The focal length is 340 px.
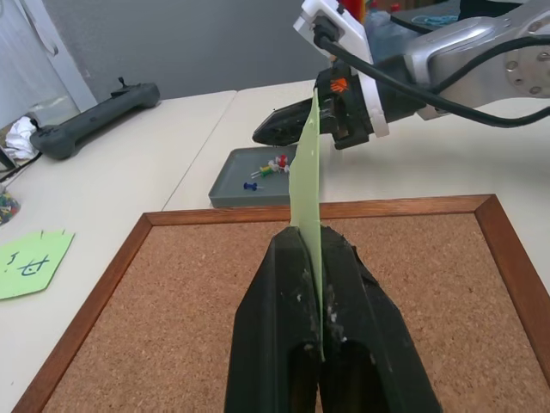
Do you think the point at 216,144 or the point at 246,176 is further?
the point at 216,144

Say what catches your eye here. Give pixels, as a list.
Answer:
- green note [307,163]

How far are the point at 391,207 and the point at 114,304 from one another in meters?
0.214

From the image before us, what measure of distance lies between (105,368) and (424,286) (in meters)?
0.197

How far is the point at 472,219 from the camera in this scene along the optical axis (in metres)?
0.237

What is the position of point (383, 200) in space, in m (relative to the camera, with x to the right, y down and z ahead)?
(0.085, -0.007, 0.262)

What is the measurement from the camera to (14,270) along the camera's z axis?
31.8 cm

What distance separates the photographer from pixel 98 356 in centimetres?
20.9

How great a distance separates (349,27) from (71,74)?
0.778 metres

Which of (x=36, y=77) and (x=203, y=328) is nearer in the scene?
(x=203, y=328)

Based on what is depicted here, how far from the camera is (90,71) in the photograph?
2.567ft

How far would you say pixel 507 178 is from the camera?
10.83 inches

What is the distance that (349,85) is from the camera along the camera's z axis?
267mm

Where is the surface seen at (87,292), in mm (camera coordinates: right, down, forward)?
(-152, 68, 275)

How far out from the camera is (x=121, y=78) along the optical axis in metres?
0.643

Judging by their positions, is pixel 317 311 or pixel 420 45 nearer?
pixel 317 311

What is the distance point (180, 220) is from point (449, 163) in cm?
24.5

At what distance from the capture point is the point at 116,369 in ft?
0.655
